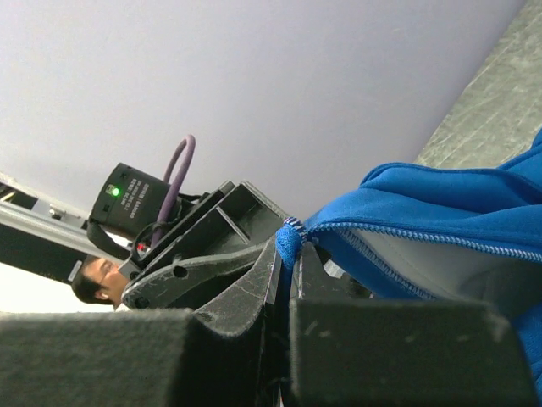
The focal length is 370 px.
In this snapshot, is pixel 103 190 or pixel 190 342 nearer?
pixel 190 342

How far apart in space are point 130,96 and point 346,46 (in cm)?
40.3

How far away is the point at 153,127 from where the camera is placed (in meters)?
0.717

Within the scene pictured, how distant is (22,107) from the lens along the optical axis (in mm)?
704

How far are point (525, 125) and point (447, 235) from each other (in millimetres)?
452

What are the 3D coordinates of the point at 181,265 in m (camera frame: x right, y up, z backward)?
(-0.049, -0.034, -0.209)

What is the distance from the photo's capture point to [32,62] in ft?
2.206

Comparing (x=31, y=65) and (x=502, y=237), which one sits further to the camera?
(x=31, y=65)

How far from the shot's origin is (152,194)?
0.304m

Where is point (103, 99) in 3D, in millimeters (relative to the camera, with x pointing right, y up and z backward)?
(-301, 188, -697)

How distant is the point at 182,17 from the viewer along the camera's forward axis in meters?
0.639

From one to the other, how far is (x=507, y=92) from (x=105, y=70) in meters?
0.685

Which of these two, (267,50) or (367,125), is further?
(367,125)

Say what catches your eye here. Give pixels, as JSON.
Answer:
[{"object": "open zipper teeth", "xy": [485, 248]}]

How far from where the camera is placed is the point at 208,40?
653 mm

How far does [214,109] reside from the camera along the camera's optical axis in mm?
703

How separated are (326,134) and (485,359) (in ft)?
2.347

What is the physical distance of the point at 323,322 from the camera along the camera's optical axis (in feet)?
0.106
